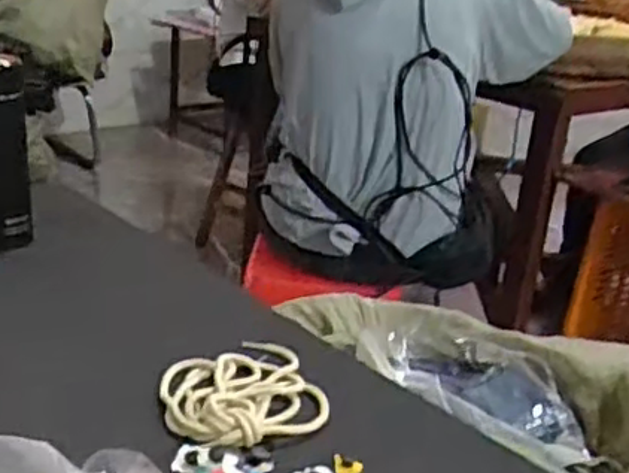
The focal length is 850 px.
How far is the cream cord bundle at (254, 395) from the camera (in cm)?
66.0
